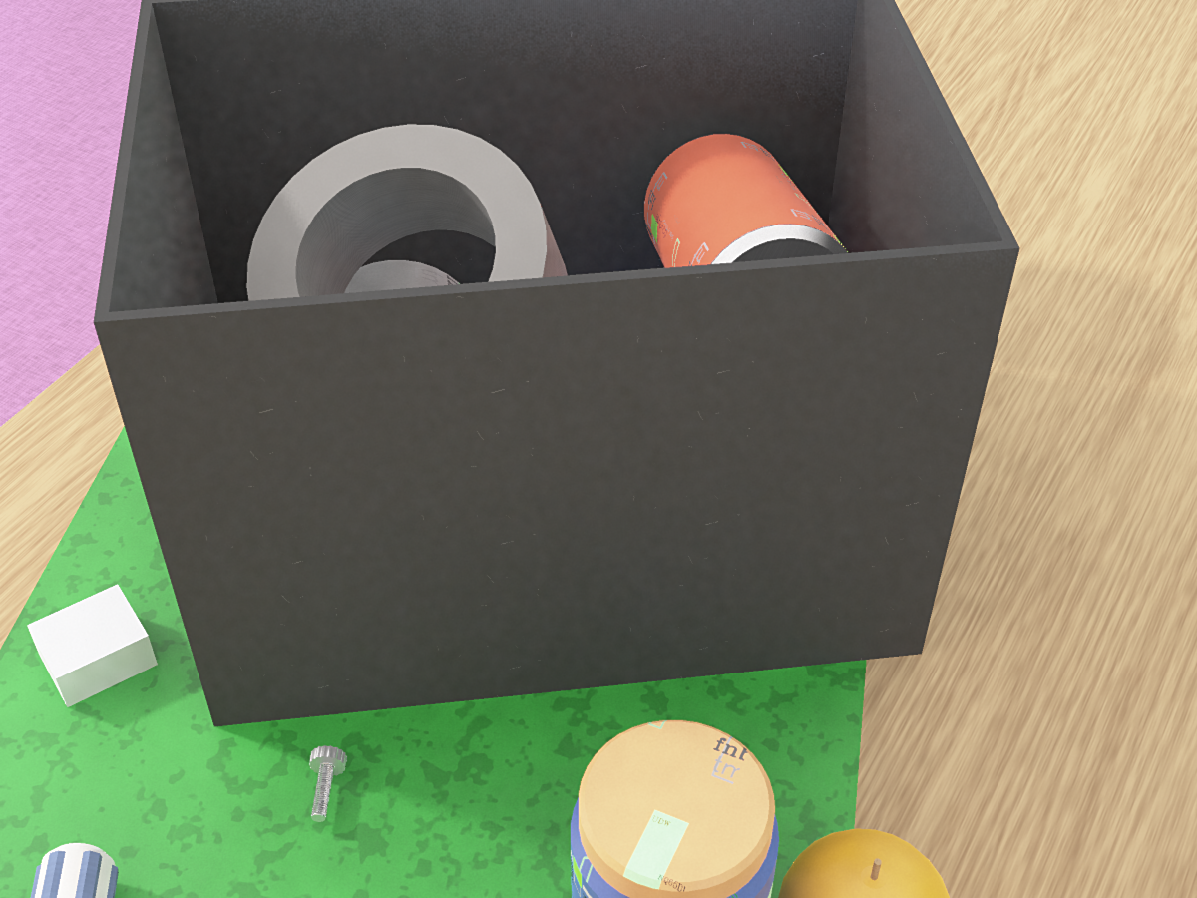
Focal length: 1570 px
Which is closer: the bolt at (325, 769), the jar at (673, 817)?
the jar

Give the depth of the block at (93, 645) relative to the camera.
65.4 cm

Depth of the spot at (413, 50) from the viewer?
65.9 cm

